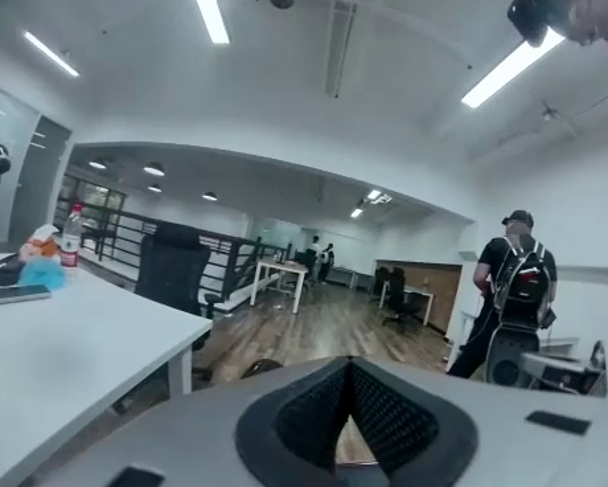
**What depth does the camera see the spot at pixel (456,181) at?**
2.65 m

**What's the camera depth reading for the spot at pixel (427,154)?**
2.71 m

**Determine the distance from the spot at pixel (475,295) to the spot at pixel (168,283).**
3.79 m

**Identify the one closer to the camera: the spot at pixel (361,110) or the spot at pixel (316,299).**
The spot at pixel (361,110)

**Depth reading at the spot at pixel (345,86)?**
2.57 m

